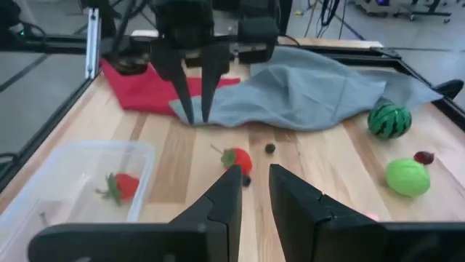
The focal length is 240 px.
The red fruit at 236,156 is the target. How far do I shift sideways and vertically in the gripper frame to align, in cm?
0.7 cm left and 8.6 cm down

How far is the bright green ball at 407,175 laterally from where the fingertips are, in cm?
21.7 cm right

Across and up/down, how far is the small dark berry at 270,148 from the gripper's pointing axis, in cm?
4.6 cm right and 9.5 cm down

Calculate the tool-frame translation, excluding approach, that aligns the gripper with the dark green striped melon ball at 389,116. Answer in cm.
23.6 cm right and 5.1 cm down

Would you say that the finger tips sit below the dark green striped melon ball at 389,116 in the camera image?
Yes

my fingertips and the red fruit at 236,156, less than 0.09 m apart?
No

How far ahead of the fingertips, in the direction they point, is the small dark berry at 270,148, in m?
0.239 m

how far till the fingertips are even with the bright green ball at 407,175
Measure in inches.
6.7 in

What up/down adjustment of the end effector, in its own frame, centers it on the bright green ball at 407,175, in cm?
10.4 cm down

